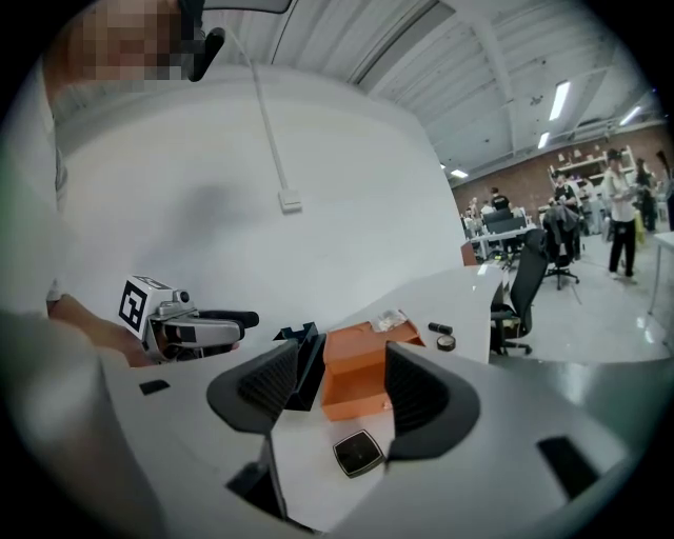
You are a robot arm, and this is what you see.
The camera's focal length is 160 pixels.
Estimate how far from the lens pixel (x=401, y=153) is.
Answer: around 1122 millimetres
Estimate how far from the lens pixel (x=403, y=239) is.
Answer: around 979 millimetres
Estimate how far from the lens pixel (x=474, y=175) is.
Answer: around 3255 millimetres
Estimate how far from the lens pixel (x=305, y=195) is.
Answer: around 683 millimetres
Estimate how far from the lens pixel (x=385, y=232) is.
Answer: around 903 millimetres
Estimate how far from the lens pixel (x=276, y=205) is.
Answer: around 616 millimetres
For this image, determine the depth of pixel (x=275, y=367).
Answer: around 69 millimetres
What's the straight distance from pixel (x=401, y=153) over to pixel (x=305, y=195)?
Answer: around 1026 millimetres
